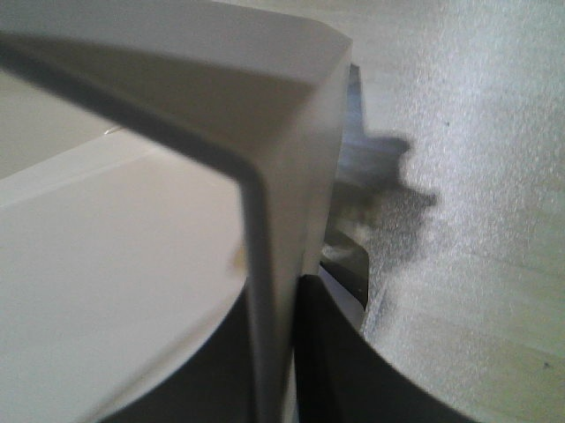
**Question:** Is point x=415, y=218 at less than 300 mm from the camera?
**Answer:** Nope

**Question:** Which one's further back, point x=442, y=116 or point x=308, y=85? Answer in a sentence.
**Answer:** Of point x=442, y=116 and point x=308, y=85, the more remote from the camera is point x=442, y=116.

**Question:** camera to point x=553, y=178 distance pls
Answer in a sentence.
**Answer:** Along the camera's viewing axis, point x=553, y=178 is 626 mm out.

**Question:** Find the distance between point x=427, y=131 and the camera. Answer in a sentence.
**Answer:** The distance between the lens and point x=427, y=131 is 668 mm.

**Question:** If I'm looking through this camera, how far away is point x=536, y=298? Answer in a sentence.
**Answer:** Along the camera's viewing axis, point x=536, y=298 is 653 mm out.

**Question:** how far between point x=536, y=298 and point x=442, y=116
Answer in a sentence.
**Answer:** In the real scene, point x=536, y=298 and point x=442, y=116 are separated by 302 mm, point to point.

